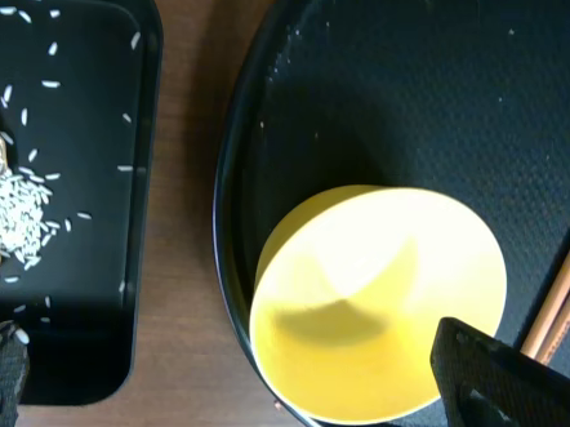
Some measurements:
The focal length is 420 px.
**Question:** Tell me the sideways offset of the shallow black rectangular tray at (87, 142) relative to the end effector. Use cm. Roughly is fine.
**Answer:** left: 7 cm

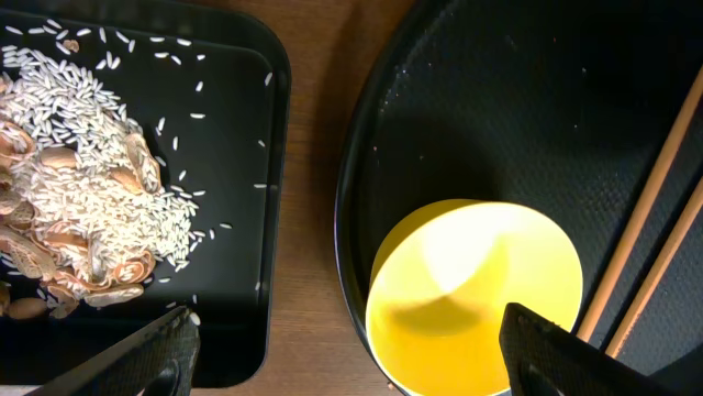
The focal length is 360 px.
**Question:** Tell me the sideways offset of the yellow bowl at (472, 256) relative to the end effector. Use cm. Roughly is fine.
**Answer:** right: 8 cm

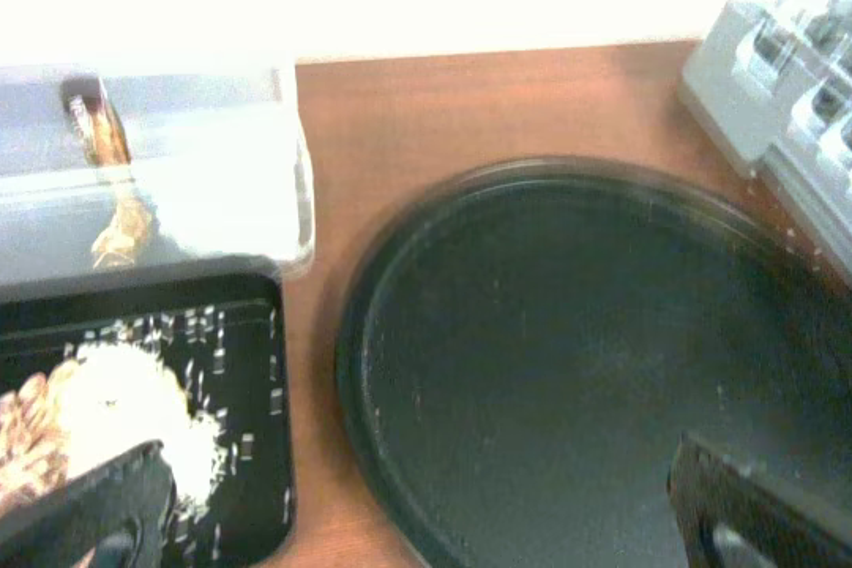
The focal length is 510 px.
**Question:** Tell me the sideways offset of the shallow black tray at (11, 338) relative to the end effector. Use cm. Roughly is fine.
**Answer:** left: 27 cm

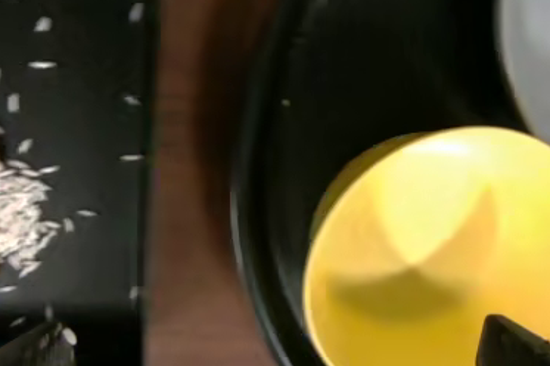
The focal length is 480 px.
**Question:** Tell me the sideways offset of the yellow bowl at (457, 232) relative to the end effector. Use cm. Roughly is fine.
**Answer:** right: 9 cm

